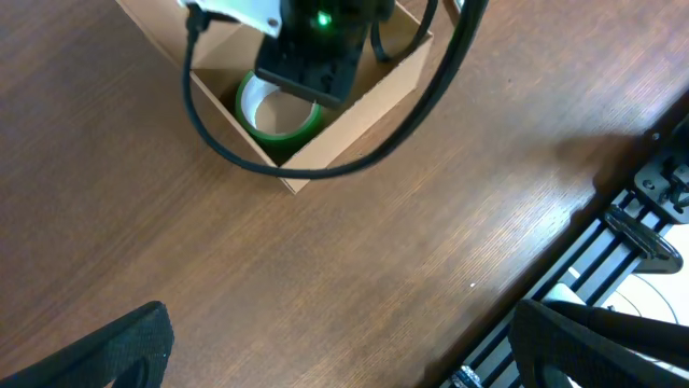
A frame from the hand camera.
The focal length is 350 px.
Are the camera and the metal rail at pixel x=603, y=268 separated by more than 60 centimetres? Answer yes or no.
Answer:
no
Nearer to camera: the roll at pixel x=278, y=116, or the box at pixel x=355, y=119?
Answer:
box
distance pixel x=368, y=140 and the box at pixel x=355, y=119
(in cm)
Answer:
6.3
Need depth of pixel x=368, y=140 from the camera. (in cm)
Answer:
40.7
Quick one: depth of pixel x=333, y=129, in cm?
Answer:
32.4
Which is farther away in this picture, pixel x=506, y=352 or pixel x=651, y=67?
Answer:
pixel x=651, y=67
